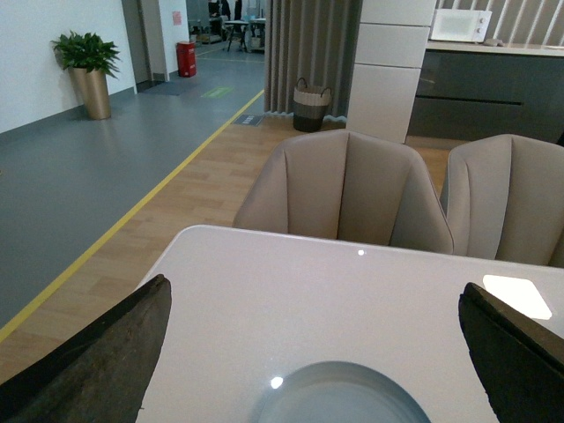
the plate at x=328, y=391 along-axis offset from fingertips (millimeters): 189
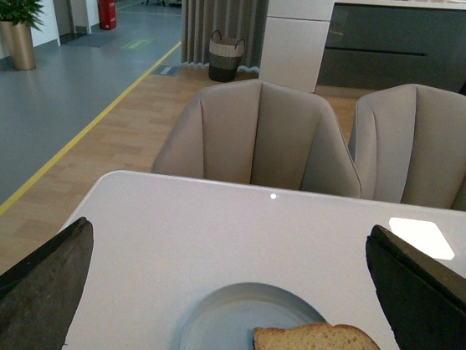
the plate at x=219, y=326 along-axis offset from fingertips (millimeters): 193
